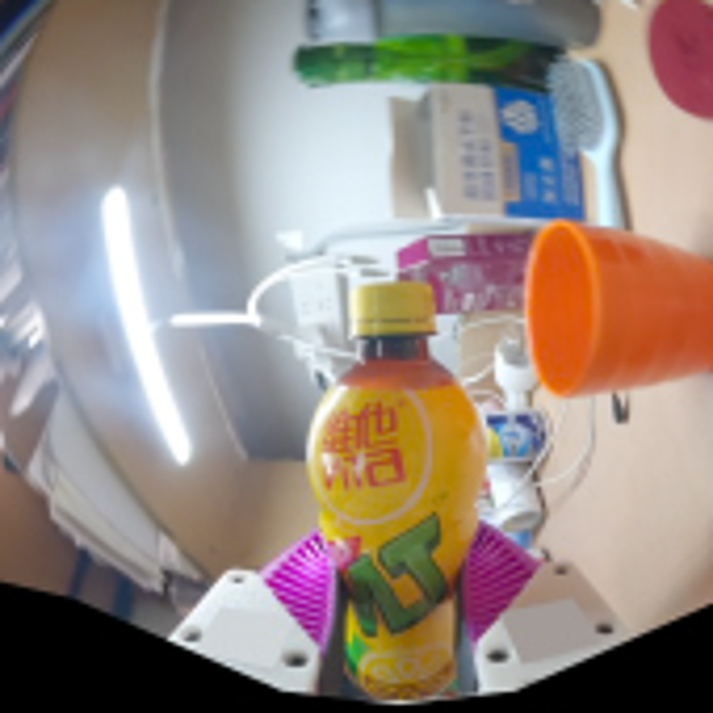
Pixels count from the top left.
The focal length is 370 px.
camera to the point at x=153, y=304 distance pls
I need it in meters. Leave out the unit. 0.401
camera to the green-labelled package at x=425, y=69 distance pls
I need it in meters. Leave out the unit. 0.252
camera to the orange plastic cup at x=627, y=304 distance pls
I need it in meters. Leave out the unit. 0.098
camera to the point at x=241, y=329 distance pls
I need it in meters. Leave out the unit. 0.661
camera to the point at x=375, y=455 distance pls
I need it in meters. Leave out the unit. 0.088
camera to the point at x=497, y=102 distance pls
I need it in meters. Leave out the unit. 0.231
